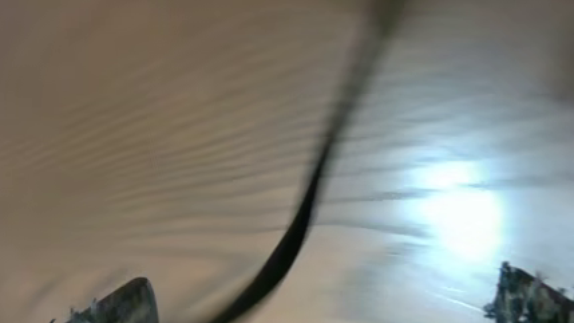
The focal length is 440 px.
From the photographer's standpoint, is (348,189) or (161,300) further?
(161,300)

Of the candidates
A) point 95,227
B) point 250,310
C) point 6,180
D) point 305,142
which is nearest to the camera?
point 305,142

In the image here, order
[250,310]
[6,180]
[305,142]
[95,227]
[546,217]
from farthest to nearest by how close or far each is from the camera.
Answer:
[6,180]
[95,227]
[250,310]
[305,142]
[546,217]

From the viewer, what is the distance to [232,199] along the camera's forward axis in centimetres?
19.2

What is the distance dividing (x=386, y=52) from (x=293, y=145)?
50mm

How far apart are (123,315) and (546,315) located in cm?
7.6

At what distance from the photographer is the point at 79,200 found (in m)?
0.246

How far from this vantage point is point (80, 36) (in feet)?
0.624

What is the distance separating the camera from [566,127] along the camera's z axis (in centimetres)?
11.9

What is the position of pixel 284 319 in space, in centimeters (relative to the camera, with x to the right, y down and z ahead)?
(-0.1, 7.7, 21.3)

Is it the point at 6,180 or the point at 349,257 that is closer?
the point at 349,257

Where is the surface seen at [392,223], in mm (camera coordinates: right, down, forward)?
(40, 23, 160)

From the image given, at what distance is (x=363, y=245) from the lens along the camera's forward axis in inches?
6.74

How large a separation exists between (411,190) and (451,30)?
56 mm

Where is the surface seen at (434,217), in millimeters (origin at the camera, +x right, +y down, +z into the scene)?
(52, 20, 151)

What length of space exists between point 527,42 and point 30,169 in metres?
0.256

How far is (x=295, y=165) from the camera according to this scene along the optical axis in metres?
0.169

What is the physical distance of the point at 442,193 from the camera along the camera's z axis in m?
0.146

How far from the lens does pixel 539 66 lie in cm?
11.6

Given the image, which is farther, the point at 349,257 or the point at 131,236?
the point at 131,236

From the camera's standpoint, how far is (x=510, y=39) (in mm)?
116

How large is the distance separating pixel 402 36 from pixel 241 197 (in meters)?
0.097
